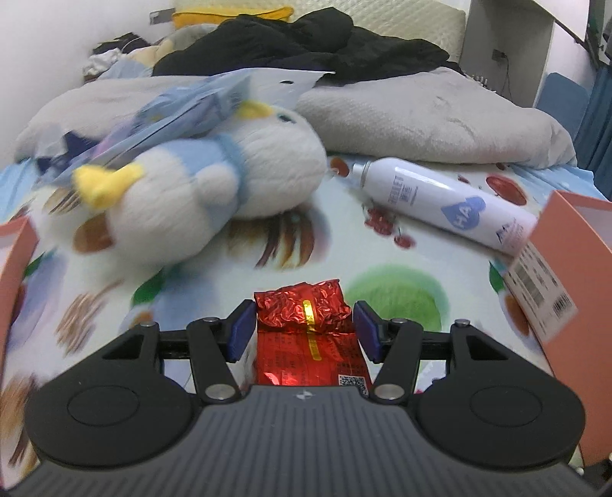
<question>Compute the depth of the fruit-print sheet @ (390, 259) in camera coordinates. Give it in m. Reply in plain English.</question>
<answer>0.265 meters.</answer>
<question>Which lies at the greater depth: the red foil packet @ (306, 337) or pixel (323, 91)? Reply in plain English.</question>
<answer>Pixel (323, 91) is deeper.</answer>
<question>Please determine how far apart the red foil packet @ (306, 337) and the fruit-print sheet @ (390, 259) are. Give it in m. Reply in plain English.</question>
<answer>My estimate is 0.156 meters.</answer>
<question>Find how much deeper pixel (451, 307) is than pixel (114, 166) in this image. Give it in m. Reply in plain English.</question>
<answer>0.040 meters more distance.</answer>
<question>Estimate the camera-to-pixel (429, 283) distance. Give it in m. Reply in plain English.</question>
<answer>It's roughly 0.247 meters from the lens.</answer>
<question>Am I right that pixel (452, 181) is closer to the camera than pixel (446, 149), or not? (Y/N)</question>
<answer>Y</answer>
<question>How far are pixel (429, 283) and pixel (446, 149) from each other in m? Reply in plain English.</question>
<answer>I'd say 0.257 meters.</answer>
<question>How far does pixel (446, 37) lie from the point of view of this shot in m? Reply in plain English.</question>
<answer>I'd estimate 1.350 meters.</answer>
